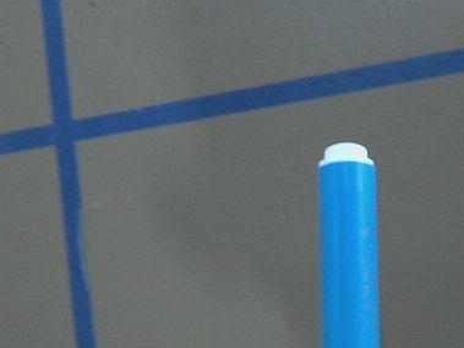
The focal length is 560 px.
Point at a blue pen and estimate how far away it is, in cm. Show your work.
Position in the image: (348, 185)
Edge pixels: (322, 325), (378, 324)
Apparent size = √((378 − 322)² + (325 − 324)²) = 56 px
True size ≈ 1.3 cm
Distance from the camera = focal length × true size ÷ apparent size = 560 × 1.3 ÷ 56 = 13.0 cm
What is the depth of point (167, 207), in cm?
26.2
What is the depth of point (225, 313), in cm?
25.9
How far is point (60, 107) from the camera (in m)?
0.268
